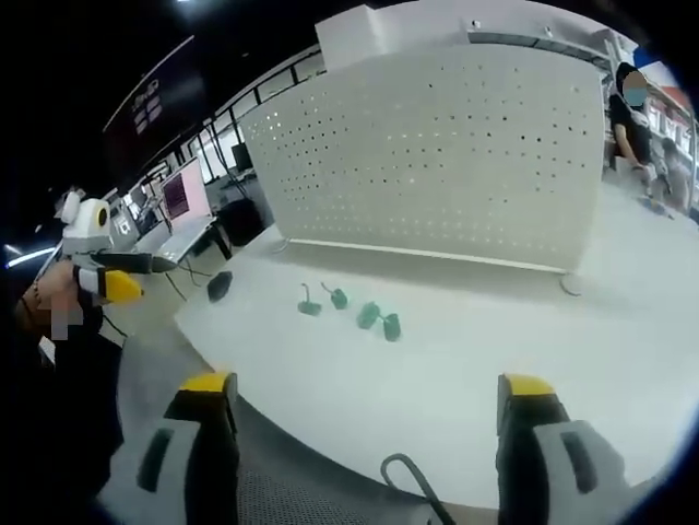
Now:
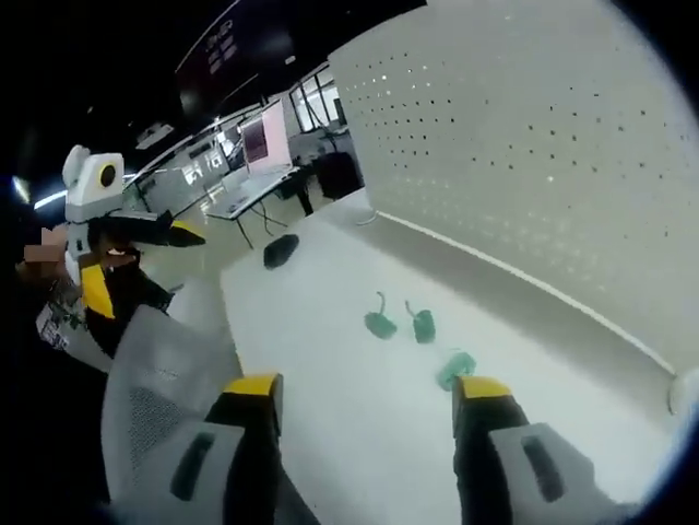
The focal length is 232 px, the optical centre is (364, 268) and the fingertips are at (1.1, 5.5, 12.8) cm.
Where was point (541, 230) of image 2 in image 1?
[432, 217]
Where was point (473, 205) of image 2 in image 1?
[370, 212]
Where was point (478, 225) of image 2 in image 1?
[377, 227]
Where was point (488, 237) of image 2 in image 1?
[388, 234]
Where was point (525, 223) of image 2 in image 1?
[418, 215]
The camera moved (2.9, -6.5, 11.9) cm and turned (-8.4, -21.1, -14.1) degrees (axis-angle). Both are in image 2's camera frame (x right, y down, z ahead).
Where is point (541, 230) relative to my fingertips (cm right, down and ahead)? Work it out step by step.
Match in image 1: (432, 217)
Lens distortion: too large to triangulate
Depth by eye: about 21.5 cm
Right of the camera: about 21.1 cm
Down from the camera: about -4.5 cm
From the fingertips = (right, down, depth) - fingertips = (21.1, -4.5, 21.5) - (1.1, 5.5, 12.8) = (20.0, -10.0, 8.7) cm
Between the fingers? no
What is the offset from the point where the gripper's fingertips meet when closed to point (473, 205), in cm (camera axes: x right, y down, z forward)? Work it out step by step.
Match in image 1: (370, 212)
Lens distortion: too large to triangulate
Depth by eye: about 28.8 cm
Right of the camera: about 15.1 cm
Down from the camera: about -8.7 cm
From the fingertips = (right, down, depth) - fingertips = (15.1, -8.7, 28.8) - (1.1, 5.5, 12.8) = (14.0, -14.2, 16.0) cm
Between the fingers? no
